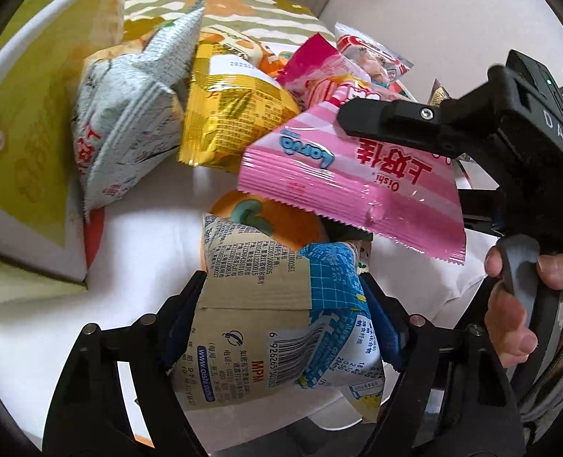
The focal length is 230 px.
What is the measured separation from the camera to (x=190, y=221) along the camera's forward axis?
0.134 m

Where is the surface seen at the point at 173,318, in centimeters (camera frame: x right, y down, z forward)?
(-4.0, 3.4, 7.2)

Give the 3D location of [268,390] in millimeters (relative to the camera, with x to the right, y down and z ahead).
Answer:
(-6, 71, 79)

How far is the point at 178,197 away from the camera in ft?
0.442

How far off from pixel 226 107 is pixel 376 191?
0.079 metres

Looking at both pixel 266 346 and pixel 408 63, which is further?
pixel 408 63

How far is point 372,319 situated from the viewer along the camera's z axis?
8.5 centimetres

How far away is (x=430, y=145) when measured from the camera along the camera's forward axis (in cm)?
6.9

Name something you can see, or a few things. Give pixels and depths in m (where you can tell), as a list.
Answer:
- tablecloth (145, 230): 0.121 m
- cream-backed packet (269, 322): 0.075 m
- striped packet (357, 168): 0.094 m
- cardboard box (31, 146)

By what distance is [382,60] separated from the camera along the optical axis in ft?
0.616

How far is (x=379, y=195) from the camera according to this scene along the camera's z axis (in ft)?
0.312

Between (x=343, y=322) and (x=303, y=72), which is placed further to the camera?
(x=303, y=72)

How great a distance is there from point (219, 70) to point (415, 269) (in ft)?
0.758

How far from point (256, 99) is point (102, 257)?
0.424ft

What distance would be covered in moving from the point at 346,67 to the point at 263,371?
0.186 m

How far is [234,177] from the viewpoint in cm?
15.4

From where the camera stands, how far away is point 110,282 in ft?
0.342

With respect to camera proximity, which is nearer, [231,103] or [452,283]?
[231,103]
